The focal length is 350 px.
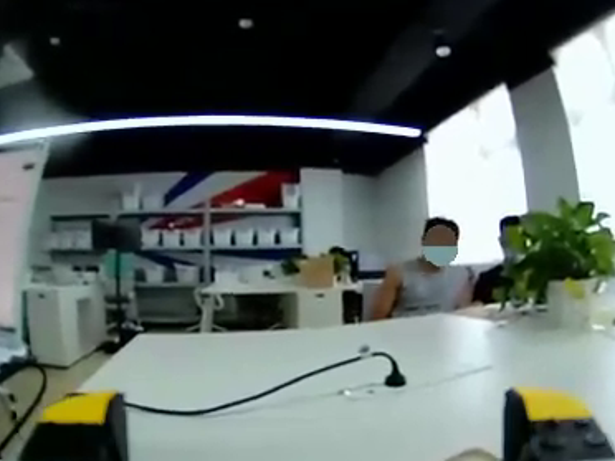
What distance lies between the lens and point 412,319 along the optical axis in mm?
1163

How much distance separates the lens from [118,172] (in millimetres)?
4753

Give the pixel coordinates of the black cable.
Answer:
[275, 389]

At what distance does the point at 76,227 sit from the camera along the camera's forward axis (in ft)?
14.694

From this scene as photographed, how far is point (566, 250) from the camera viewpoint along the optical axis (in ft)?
2.536

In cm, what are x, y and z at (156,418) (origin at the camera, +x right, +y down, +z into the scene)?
(-20.8, 25.3, 38.7)

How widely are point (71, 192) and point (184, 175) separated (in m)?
1.898

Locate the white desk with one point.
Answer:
(605, 380)

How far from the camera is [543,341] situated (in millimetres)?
657

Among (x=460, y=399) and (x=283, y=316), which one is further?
(x=283, y=316)

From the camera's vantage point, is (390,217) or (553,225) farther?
(390,217)

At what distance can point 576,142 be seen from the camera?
209.8 centimetres

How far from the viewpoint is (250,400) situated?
1.453 ft

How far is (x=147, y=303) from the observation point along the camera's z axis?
4547mm

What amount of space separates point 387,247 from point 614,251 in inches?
182.26

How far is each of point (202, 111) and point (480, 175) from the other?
3.208 metres

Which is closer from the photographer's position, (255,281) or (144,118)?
(255,281)

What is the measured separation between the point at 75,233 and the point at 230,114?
309.9 centimetres

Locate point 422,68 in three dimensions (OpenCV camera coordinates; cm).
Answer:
(112.2, -161.4, 302.9)
